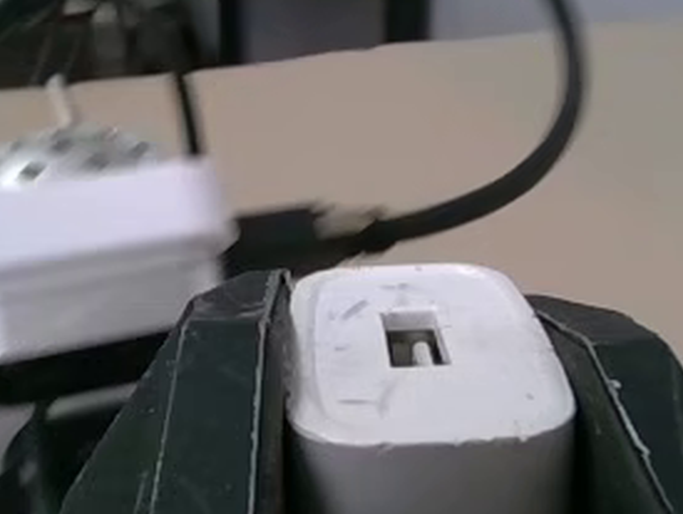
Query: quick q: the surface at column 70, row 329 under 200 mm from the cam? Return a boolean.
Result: True
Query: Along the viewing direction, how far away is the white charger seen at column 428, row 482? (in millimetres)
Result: About 71 mm
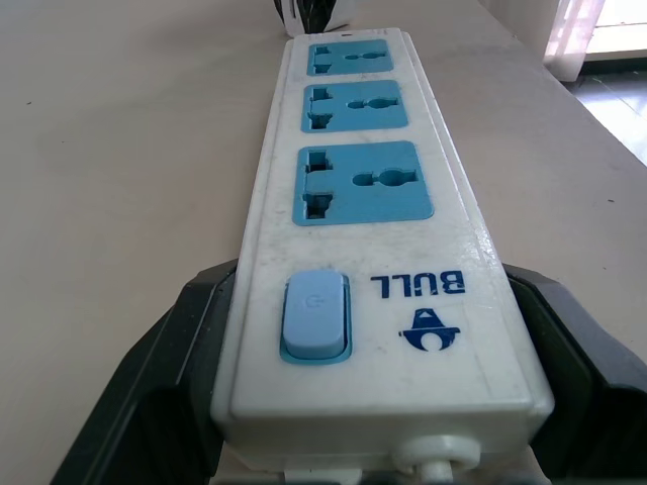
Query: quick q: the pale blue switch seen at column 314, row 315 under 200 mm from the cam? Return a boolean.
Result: True
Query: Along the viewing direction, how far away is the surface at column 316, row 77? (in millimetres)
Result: About 153 mm
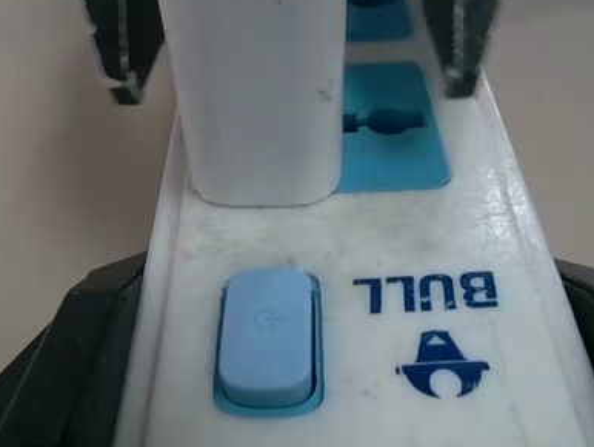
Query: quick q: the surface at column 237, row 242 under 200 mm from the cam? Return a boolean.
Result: True
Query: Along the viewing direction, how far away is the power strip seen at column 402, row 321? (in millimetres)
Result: About 77 mm
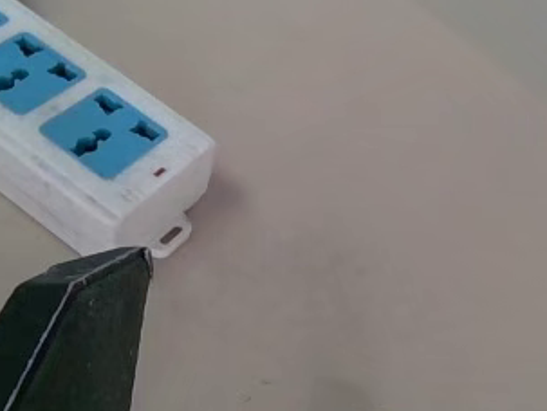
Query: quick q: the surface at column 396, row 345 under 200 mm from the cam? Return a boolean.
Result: False
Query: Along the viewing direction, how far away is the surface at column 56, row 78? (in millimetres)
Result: About 256 mm
